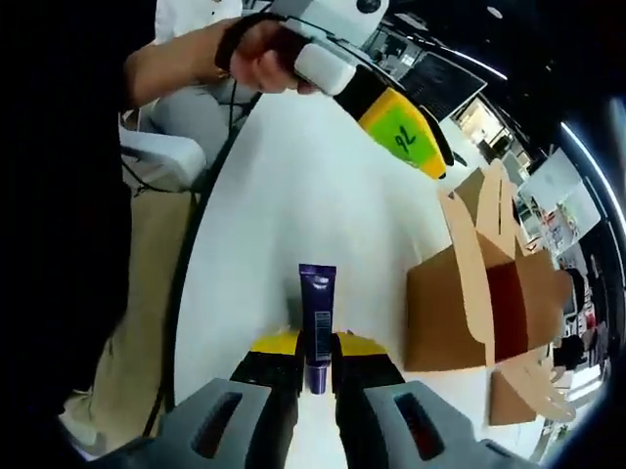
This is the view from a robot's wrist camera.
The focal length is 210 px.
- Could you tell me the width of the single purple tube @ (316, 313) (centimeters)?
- 1.6 cm
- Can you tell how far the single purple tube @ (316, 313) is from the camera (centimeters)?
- Maybe 10.6 cm.
